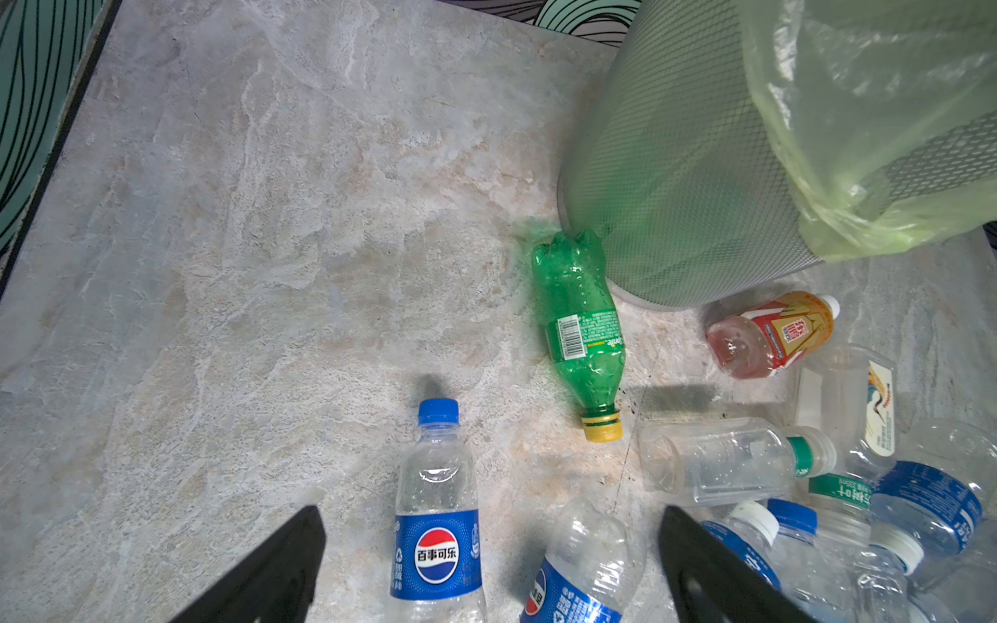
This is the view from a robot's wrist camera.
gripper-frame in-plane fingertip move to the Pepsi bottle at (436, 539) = 3 cm to the left, 12 cm down.
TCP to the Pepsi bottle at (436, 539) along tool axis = 7 cm.
